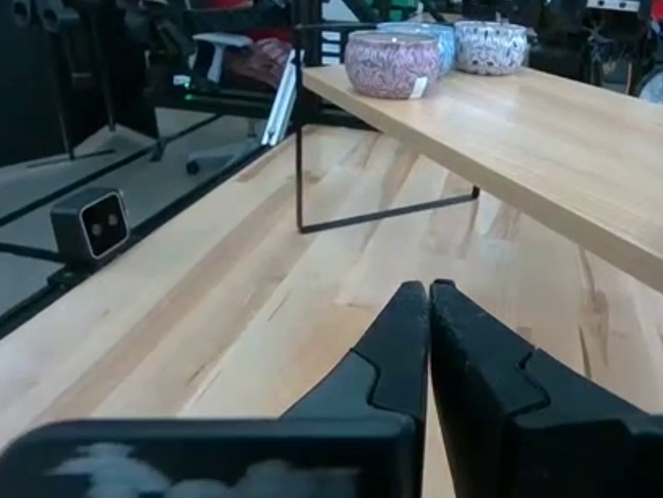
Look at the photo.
Q1. How wide should I open the fingers to get around the bowl at column 393, row 60? No need to be exact.
A1. Roughly 0.04 meters.

Q2. Guess how far the bowl at column 393, row 60 is from the lens. No need to be exact.
A2. Roughly 0.32 meters.

Q3. how long the bowl at column 393, row 60 in real life
No need to be exact.
A3. Roughly 0.06 meters.

